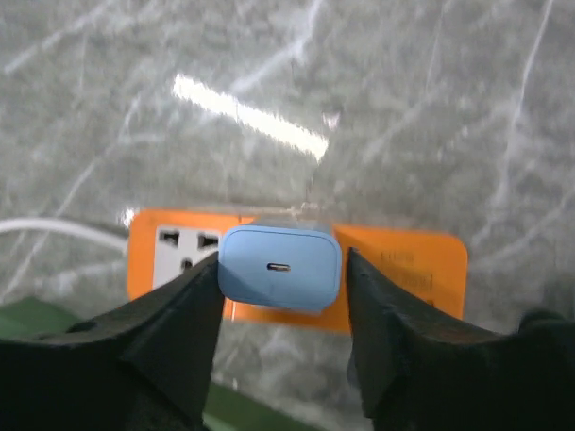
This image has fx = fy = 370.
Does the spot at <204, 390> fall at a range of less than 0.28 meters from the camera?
yep
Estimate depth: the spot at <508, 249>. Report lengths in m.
About 0.184 meters from the camera.
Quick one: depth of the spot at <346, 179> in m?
About 0.195 meters from the camera.
